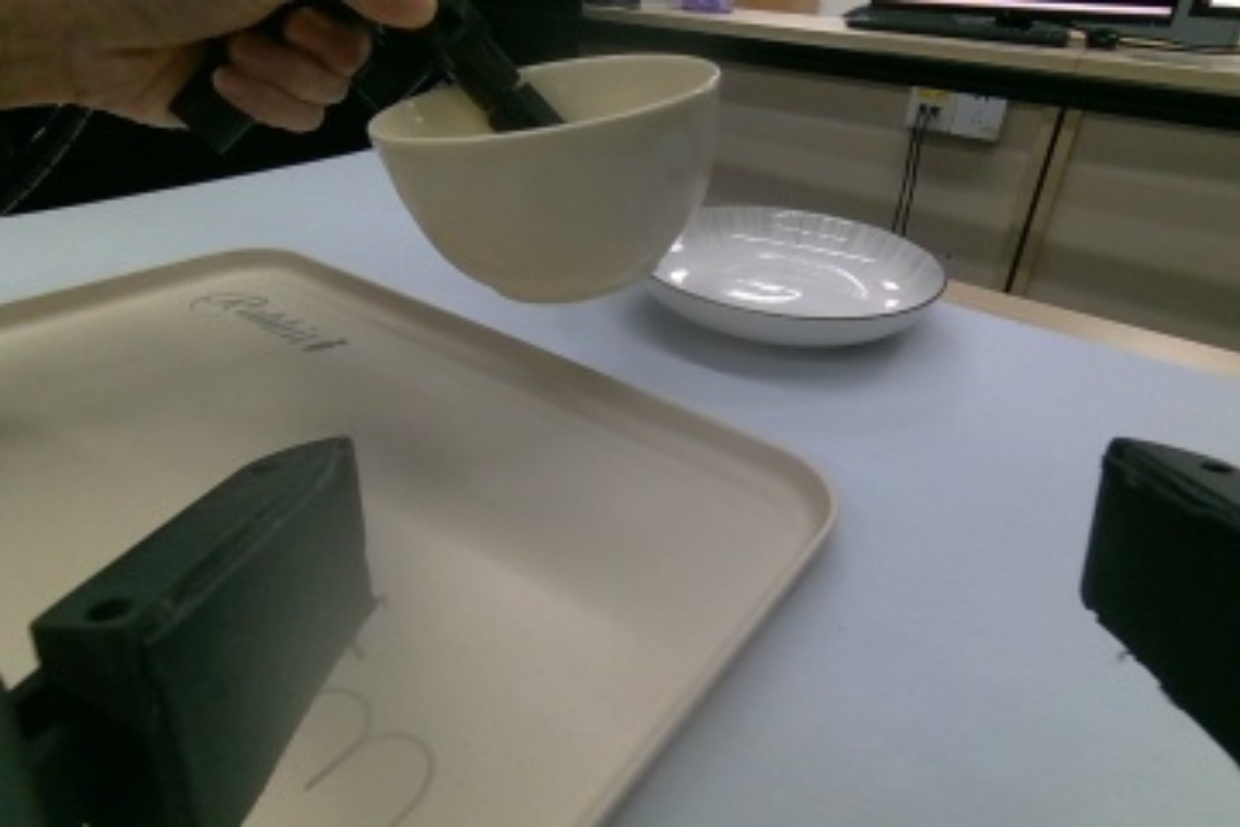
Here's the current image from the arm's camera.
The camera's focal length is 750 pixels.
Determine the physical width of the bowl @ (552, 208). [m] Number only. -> 0.104
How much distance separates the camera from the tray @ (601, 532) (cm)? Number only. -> 25.7
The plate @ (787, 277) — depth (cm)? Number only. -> 45.8
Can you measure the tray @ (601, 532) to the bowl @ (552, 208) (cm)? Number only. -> 10.8
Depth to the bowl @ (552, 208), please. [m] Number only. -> 0.236
